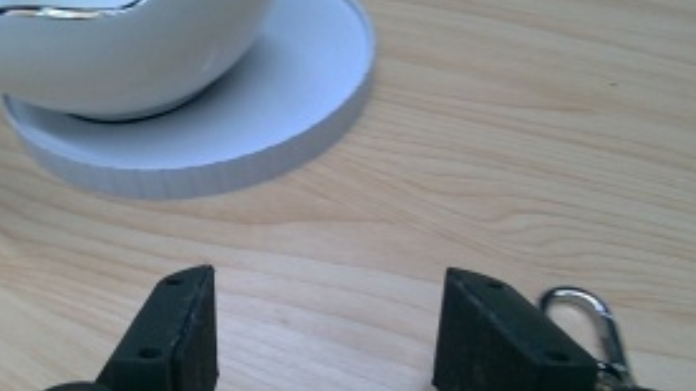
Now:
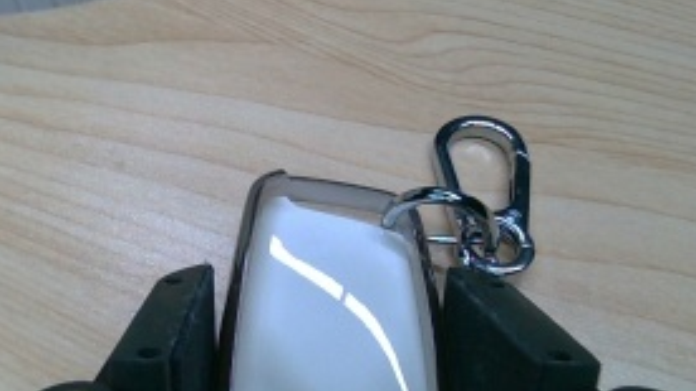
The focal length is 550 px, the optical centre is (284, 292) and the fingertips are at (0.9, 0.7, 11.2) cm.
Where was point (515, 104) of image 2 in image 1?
[587, 273]
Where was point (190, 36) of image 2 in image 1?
[326, 216]
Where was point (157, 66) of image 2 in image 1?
[304, 241]
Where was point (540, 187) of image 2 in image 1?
[620, 343]
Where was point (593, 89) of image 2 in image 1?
[650, 259]
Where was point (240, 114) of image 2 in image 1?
[374, 282]
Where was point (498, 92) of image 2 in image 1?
[572, 262]
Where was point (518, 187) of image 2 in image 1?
[614, 344]
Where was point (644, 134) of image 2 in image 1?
out of view
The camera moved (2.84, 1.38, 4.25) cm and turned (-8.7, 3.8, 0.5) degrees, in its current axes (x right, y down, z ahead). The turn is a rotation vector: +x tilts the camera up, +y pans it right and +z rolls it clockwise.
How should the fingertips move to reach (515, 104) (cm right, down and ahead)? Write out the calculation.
In image 1: (587, 273)
Lens distortion: small
With the camera's turn undone = (587, 273) rotated by (8.7, -3.8, -0.5) degrees = (545, 188)
Disparity in y = 188 - 104 = 84 px
Pixels from centre = 188 - 292 = -104 px
Depth = (focal length · move down - pixels from centre · move ahead) / disparity = (550 · 1.38 - (-104) · 4.25) / 84 = (759 - (-442)) / 84 = 1201 / 84 = 14.3 cm
Right of the camera = (x - centre x) · depth / focal length = (515 - 284) · 14.3 / 550 = 6.0 cm
Down from the camera = (y - centre y) · depth / focal length = (104 - 292) · 14.3 / 550 = -4.9 cm
From the fingertips = (right, down, depth) - fingertips = (6.0, -4.9, 14.3) - (0.9, 0.7, 11.2) = (5.1, -5.6, 3.1) cm
Between the fingers? no
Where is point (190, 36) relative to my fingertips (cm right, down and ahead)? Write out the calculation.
In image 1: (326, 216)
Lens distortion: small
With the camera's turn undone = (326, 216) rotated by (8.7, -3.8, -0.5) degrees = (289, 128)
Disparity in x = 289 - 190 = 99 px
Pixels from centre = 289 - 284 = 5 px
Depth = (focal length · move right - pixels from centre · move ahead) / disparity = (550 · 2.84 - 5 · 4.25) / 99 = (1562 - 21.25) / 99 = 1540.75 / 99 = 15.6 cm
Right of the camera = (x - centre x) · depth / focal length = (190 - 284) · 15.6 / 550 = -2.7 cm
Down from the camera = (y - centre y) · depth / focal length = (36 - 292) · 15.6 / 550 = -7.3 cm
From the fingertips = (right, down, depth) - fingertips = (-2.7, -7.3, 15.6) - (0.9, 0.7, 11.2) = (-3.6, -8.0, 4.4) cm
Between the fingers? no
